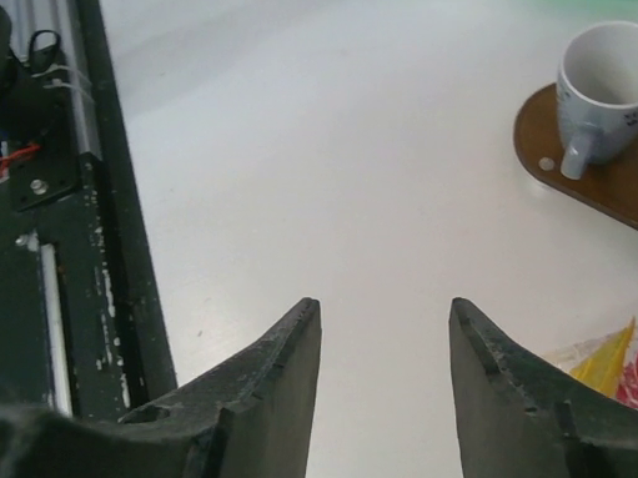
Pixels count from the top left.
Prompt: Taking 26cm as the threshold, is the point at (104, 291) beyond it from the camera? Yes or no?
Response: yes

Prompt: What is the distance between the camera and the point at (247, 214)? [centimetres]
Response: 48.2cm

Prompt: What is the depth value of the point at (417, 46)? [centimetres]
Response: 50.5cm

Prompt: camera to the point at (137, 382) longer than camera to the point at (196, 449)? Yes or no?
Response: yes

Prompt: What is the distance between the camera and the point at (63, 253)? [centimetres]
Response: 51.9cm

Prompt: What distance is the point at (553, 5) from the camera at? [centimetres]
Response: 48.1cm

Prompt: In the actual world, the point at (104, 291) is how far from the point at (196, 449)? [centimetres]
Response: 46.9cm

